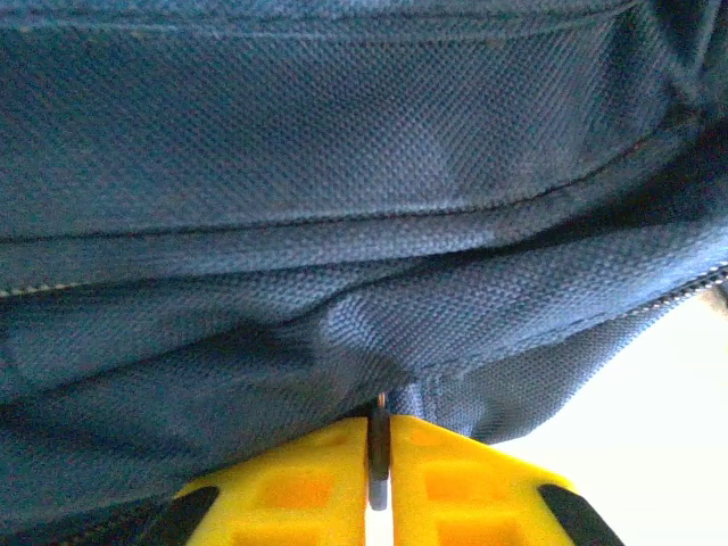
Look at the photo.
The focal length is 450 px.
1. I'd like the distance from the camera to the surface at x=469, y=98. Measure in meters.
roughly 0.071 meters
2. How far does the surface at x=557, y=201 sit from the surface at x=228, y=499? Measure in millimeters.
roughly 69 millimeters
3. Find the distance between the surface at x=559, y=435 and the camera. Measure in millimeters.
roughly 166 millimeters
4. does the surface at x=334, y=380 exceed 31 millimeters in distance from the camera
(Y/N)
Y
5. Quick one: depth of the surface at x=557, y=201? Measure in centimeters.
roughly 7.7 centimeters
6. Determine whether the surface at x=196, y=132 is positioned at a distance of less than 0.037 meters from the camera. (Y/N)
N
